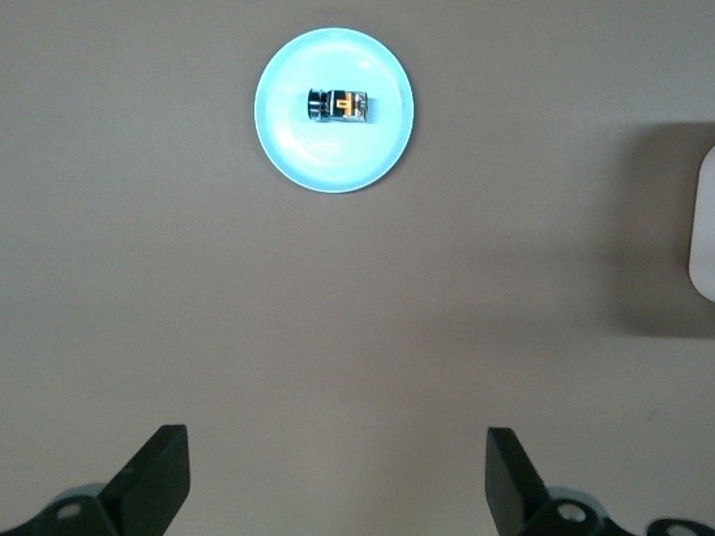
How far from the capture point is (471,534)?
676 mm

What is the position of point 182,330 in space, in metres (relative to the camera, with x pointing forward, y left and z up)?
(0.656, 0.226, -0.081)

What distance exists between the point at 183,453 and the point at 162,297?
1.771 feet

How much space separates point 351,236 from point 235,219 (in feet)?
0.476

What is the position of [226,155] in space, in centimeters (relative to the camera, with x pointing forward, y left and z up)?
(61.6, 15.9, 13.6)

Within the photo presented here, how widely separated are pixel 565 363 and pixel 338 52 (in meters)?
0.466

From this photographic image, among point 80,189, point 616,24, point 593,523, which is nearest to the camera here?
point 593,523

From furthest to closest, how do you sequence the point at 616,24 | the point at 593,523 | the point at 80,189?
1. the point at 80,189
2. the point at 616,24
3. the point at 593,523

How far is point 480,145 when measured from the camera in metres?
0.593

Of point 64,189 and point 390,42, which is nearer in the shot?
point 390,42

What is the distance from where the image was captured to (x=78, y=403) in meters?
0.683

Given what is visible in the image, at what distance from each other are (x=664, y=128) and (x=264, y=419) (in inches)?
23.96

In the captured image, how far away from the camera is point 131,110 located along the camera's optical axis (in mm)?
614

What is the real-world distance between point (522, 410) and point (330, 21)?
53.1 centimetres

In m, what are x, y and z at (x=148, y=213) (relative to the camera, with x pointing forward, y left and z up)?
(0.634, 0.261, 0.068)

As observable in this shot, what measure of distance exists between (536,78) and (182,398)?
596 mm

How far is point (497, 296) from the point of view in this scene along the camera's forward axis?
2.037 feet

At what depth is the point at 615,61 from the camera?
1.860 ft

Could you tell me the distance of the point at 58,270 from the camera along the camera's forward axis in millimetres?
654

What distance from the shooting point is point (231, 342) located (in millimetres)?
654

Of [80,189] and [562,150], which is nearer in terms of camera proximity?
[562,150]

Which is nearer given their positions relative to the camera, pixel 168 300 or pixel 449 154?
pixel 449 154

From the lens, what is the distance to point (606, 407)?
2.083 ft
